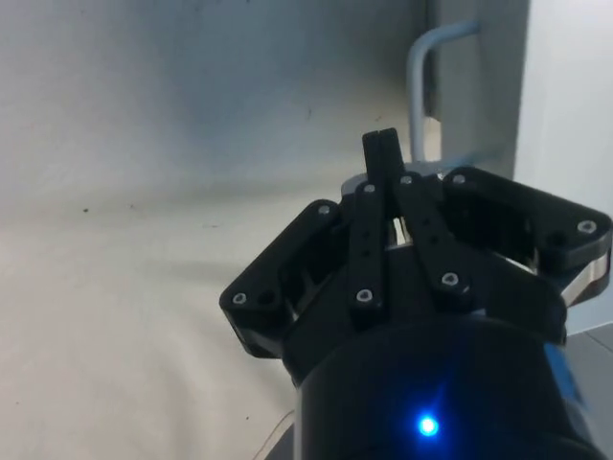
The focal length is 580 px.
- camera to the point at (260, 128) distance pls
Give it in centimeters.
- around 47.7 cm
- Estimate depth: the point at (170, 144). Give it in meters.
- around 0.441 m
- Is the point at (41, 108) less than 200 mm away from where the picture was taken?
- no
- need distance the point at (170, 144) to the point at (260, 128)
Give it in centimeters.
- around 7.6 cm
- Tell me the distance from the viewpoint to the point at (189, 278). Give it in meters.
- around 0.515 m
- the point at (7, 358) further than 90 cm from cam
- no
